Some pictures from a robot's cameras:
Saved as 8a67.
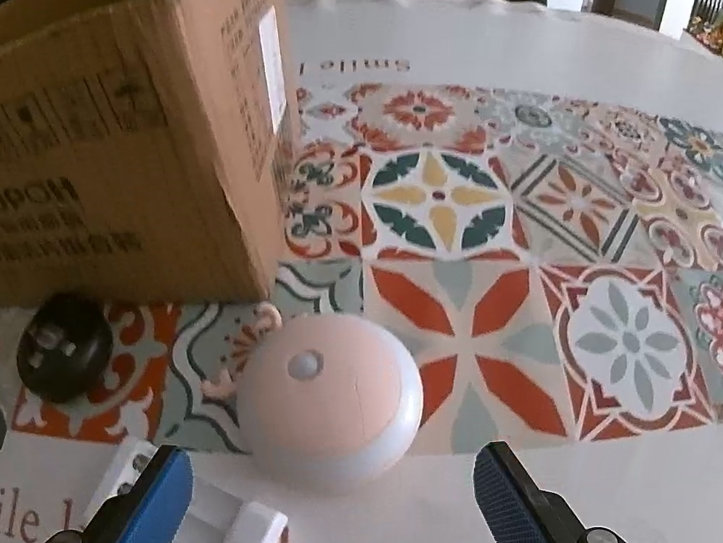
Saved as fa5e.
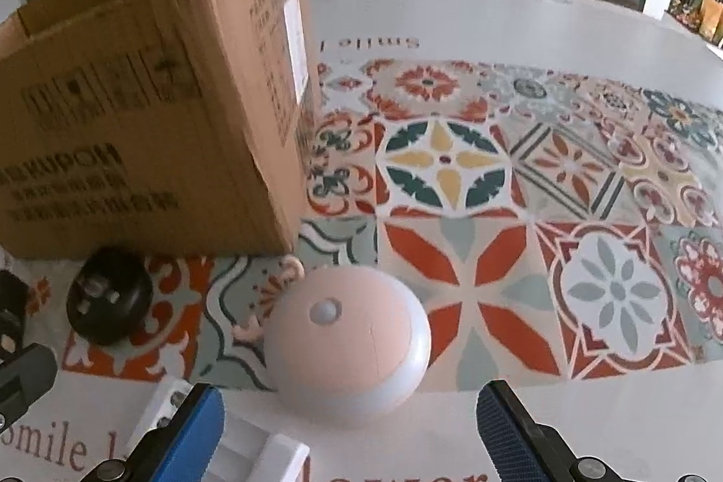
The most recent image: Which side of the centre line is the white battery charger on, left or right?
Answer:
left
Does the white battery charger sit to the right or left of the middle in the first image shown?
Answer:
left
